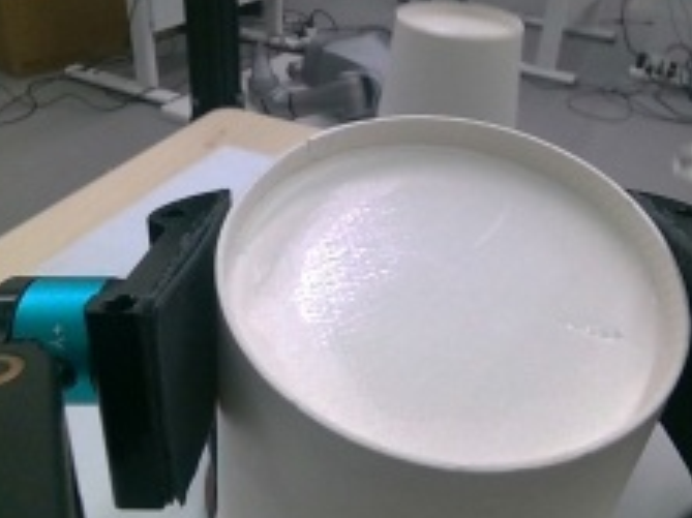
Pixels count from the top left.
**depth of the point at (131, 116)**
Its depth is about 2.15m.

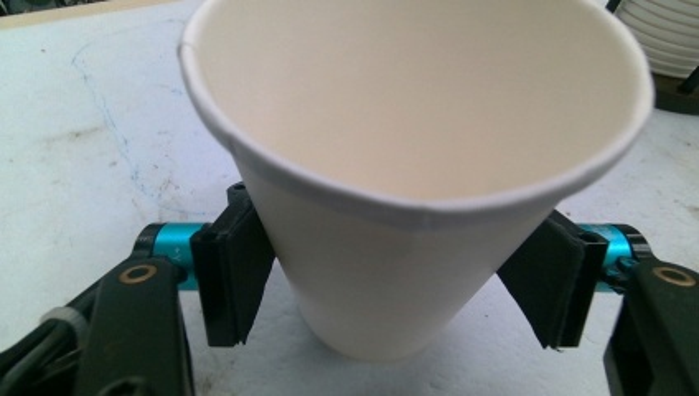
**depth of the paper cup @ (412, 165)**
Its depth is about 0.09m.

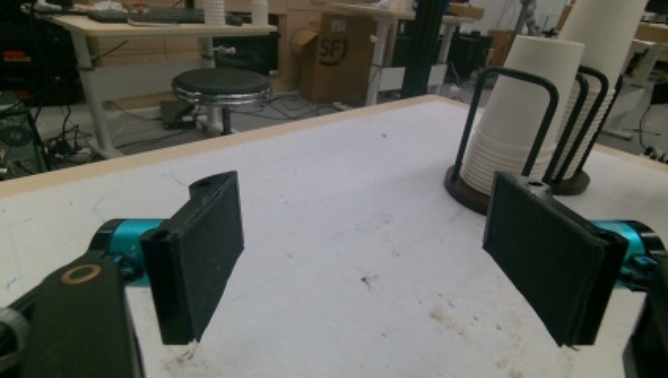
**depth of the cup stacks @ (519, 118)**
Its depth is about 0.30m.

